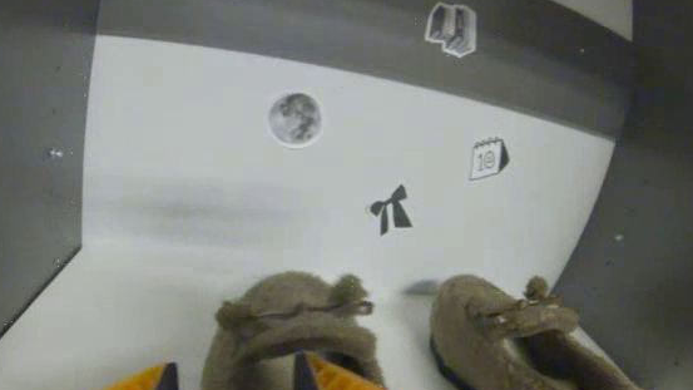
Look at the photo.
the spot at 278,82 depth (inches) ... 10.5
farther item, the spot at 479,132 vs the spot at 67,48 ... spot at 479,132
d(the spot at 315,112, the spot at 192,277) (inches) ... 7.2
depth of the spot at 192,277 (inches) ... 12.2
